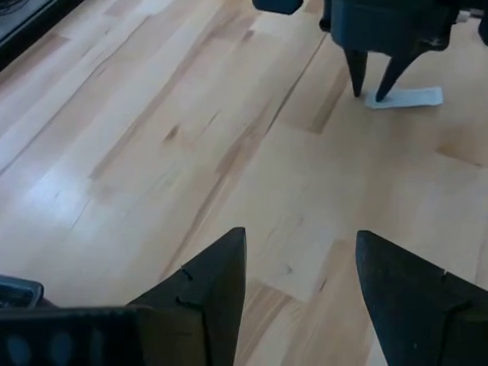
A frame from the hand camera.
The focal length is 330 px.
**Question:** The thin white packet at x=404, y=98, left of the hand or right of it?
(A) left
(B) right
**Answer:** B

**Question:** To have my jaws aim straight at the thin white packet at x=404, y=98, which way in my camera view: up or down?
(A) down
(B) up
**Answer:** B

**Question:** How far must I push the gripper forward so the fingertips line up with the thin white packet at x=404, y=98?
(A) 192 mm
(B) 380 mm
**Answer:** A

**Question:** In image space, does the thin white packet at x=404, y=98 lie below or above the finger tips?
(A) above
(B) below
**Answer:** A

